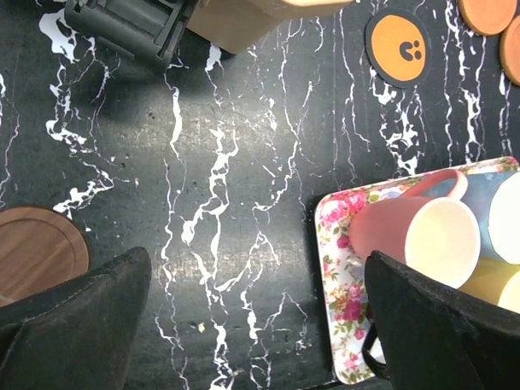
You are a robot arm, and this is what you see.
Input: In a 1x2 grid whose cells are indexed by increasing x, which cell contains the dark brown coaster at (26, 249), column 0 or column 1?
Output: column 0
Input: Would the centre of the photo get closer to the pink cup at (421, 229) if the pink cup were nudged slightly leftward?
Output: yes
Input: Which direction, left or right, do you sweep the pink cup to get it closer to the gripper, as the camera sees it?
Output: left
